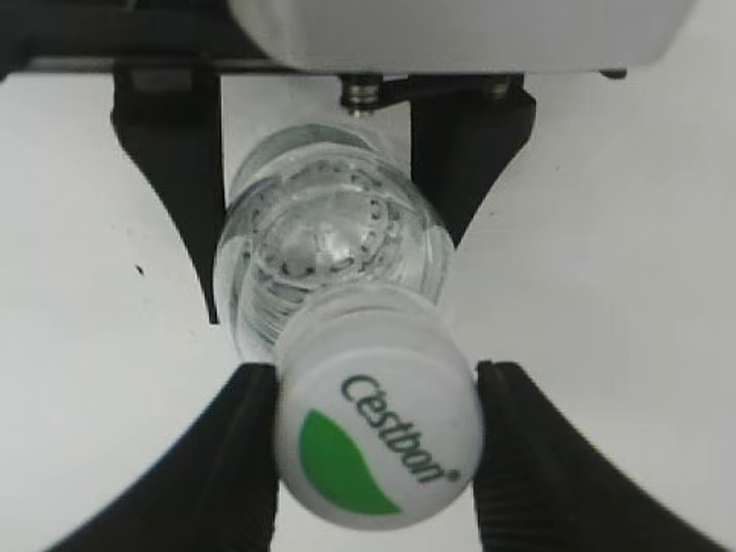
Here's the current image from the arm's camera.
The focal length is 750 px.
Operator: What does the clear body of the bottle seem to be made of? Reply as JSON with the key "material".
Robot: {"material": "plastic"}
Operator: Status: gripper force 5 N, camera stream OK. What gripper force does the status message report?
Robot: 5 N
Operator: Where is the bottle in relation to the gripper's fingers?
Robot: The bottle is between the gripper's black fingers.
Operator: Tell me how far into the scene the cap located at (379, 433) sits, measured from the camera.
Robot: About 4.0 inches
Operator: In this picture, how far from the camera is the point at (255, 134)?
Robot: About 10.1 inches
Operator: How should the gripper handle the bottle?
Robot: Grip it gently but firmly so that it doesn't slip or get crushed.
